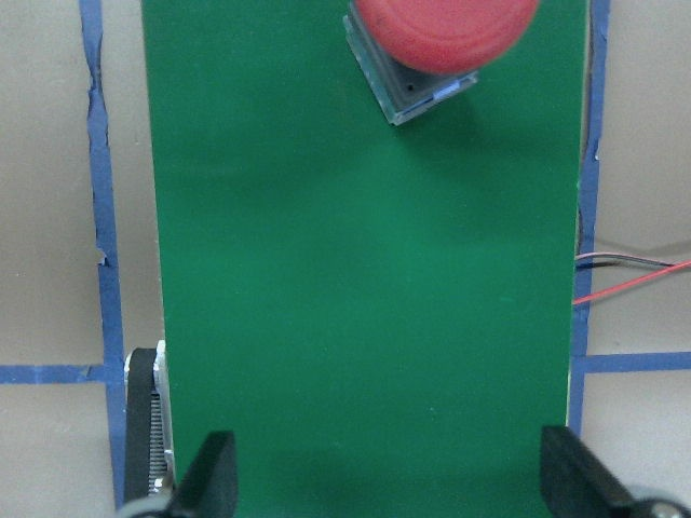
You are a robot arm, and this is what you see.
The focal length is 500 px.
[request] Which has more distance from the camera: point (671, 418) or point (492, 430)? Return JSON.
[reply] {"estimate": "point (671, 418)"}
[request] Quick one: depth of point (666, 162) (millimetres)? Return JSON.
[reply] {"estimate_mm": 248}
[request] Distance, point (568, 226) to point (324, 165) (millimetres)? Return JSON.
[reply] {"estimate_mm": 90}
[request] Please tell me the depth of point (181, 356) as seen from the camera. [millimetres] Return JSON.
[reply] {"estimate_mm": 180}
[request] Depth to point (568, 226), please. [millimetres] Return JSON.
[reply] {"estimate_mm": 181}
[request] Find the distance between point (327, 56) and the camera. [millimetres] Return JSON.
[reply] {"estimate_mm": 171}
